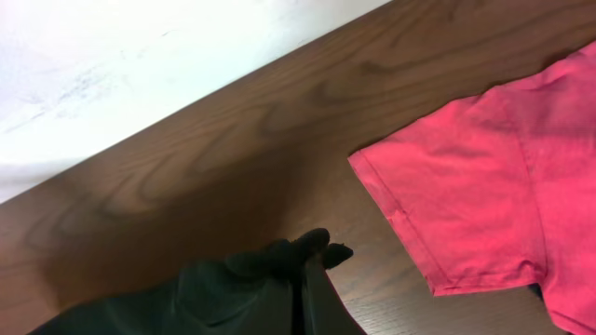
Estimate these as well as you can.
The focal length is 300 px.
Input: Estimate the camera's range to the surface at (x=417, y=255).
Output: around 352 mm
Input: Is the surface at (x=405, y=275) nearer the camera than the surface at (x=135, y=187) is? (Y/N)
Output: Y
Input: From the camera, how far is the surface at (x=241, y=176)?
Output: around 443 mm
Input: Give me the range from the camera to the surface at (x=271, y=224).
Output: around 420 mm
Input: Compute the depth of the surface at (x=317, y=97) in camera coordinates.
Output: around 419 mm
